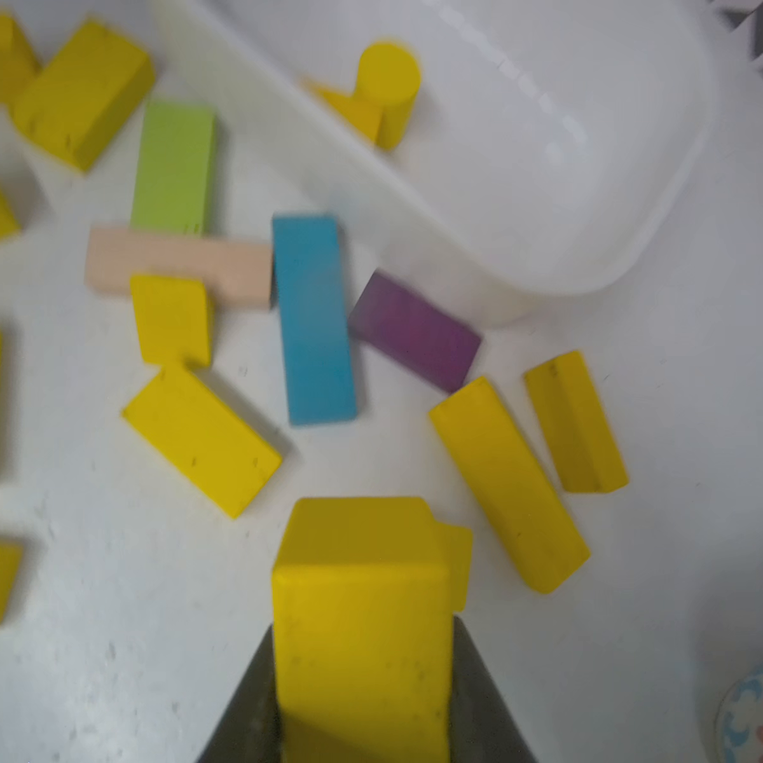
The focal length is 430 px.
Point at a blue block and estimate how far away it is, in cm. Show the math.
Location: (313, 318)
Opposite edges: (304, 214), (324, 422)
Apparent size = √((324 − 304)² + (422 − 214)²) = 209 px
Real size ≈ 9.2 cm
Depth = focal length × real size / apparent size = 430 × 9.2 / 209 = 18.9 cm
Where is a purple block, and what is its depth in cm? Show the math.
Location: (415, 331)
Opposite edges: (359, 299), (470, 366)
Apparent size = √((470 − 359)² + (366 − 299)²) = 130 px
Real size ≈ 6.1 cm
Depth = focal length × real size / apparent size = 430 × 6.1 / 130 = 20.2 cm
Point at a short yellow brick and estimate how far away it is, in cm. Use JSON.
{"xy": [358, 582], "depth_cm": 6.7}
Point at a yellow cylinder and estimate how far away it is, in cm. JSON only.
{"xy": [388, 79], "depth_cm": 20.0}
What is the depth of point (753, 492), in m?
0.24
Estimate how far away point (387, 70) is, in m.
0.20
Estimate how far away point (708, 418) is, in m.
0.24
